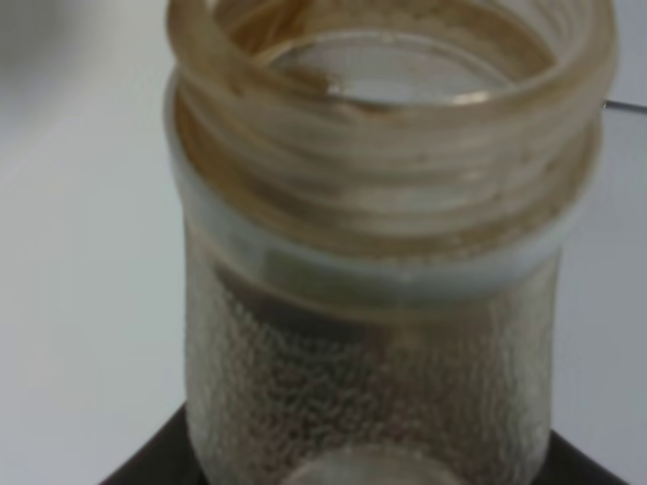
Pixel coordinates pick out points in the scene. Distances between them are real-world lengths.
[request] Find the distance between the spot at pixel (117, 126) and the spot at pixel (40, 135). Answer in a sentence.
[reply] The spot at pixel (117, 126) and the spot at pixel (40, 135) sit about 1.3 in from each other.
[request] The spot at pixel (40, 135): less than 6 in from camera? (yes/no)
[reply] No
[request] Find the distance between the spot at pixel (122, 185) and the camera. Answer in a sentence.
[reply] By my estimate, the spot at pixel (122, 185) is 9.1 in from the camera.
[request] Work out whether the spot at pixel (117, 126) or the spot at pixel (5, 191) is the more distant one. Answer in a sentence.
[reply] Between the spot at pixel (117, 126) and the spot at pixel (5, 191), the one lying at greater depth is the spot at pixel (117, 126).
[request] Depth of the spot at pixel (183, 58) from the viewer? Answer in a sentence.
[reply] The picture puts the spot at pixel (183, 58) at a depth of 9.5 in.
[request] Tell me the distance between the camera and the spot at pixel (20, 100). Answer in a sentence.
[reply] From the lens, the spot at pixel (20, 100) is about 7.3 in away.
